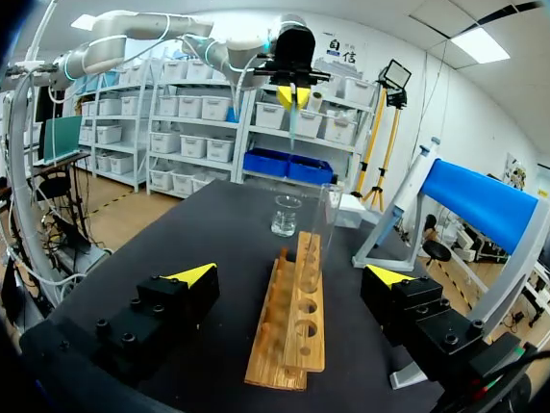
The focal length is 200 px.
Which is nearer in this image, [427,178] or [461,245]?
[427,178]

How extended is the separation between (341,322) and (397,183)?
8.312ft

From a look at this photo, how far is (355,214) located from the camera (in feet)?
1.87

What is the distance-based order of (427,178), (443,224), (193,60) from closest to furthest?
1. (427,178)
2. (193,60)
3. (443,224)

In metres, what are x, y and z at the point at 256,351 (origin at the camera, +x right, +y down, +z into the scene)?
(-0.026, 0.173, 0.196)

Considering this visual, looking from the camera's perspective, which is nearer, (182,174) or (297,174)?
(297,174)

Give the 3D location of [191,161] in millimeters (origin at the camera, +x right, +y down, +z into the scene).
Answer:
(-898, -471, 2010)

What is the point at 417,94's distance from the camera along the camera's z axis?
1.81 meters

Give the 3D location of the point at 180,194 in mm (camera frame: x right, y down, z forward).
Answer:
(-1093, -122, 2156)

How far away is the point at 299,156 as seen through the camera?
7.532 feet

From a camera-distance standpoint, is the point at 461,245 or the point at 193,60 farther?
the point at 461,245

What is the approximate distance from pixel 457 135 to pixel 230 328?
331.0 centimetres

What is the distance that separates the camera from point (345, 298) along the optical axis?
0.32 m

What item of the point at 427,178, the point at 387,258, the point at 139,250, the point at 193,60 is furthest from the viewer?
the point at 193,60

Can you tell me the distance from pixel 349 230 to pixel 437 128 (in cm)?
261.4

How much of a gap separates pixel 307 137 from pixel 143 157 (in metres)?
2.18

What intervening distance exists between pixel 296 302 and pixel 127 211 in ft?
7.48

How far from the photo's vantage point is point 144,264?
0.30 m

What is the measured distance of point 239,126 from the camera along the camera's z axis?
5.945ft

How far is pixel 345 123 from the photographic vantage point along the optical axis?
163.6 centimetres

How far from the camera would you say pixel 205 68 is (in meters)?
1.67

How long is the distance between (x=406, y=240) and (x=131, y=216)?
3.22 metres

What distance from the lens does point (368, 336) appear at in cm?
23.6
